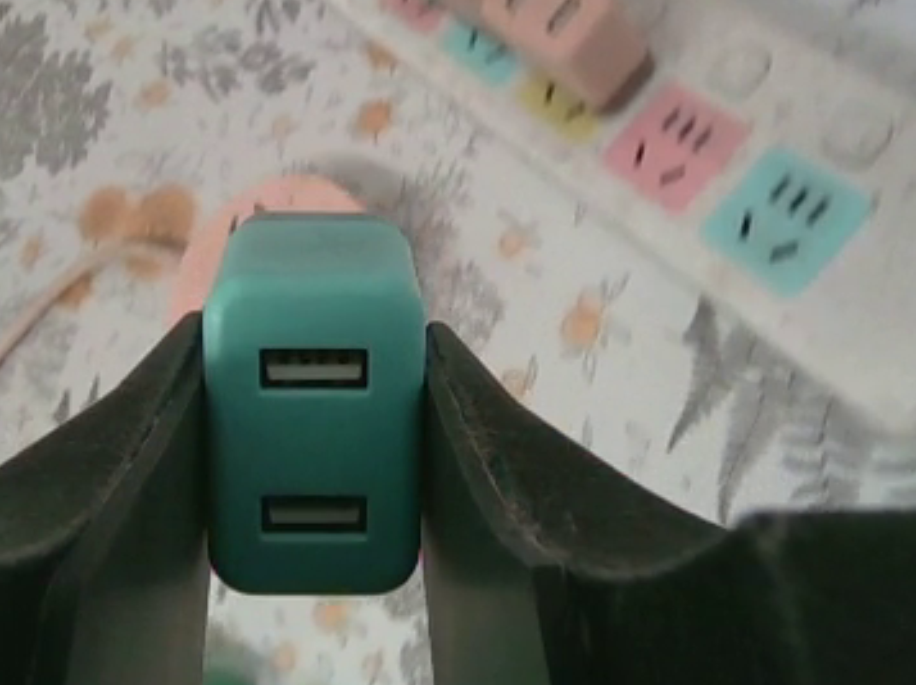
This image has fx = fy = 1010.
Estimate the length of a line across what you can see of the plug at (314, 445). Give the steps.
Real size ≈ 4.9 cm
Endpoints: (314, 214), (314, 593)
Apparent size = 593 − 214 = 379 px
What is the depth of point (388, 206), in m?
0.404
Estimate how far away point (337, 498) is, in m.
0.119
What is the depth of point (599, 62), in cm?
30.3
